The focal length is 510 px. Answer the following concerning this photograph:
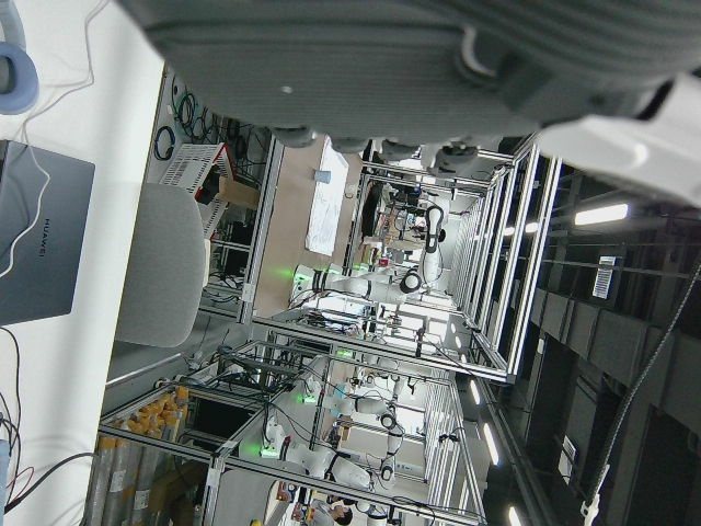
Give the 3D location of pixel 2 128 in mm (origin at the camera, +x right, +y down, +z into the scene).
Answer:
(-575, -217, 830)

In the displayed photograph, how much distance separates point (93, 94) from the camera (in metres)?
0.942

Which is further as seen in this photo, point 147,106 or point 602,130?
point 147,106

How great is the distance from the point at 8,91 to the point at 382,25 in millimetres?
925

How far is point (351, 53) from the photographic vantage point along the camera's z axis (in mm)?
93

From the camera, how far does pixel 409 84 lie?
0.332ft

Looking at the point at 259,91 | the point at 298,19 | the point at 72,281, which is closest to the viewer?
the point at 298,19

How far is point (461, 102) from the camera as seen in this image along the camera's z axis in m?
0.105

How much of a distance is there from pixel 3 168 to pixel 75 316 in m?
0.301

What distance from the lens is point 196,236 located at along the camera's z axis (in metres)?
1.138

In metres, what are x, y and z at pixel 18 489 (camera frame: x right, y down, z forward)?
(-0.635, 0.434, 0.957)

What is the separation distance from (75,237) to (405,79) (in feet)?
3.301

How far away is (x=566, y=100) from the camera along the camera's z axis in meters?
0.090

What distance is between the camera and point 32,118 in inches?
34.24

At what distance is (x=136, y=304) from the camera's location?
3.800 ft

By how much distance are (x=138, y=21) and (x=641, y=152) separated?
0.345ft

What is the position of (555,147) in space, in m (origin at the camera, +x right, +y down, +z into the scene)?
(0.045, -0.025, 0.113)

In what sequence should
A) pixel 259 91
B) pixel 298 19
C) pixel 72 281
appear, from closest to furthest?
1. pixel 298 19
2. pixel 259 91
3. pixel 72 281

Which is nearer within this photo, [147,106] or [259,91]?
[259,91]

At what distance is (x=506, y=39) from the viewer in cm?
8.4

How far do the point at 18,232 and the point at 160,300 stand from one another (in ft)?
1.141

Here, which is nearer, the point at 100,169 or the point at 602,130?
the point at 602,130

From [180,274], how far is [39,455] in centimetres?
44.1
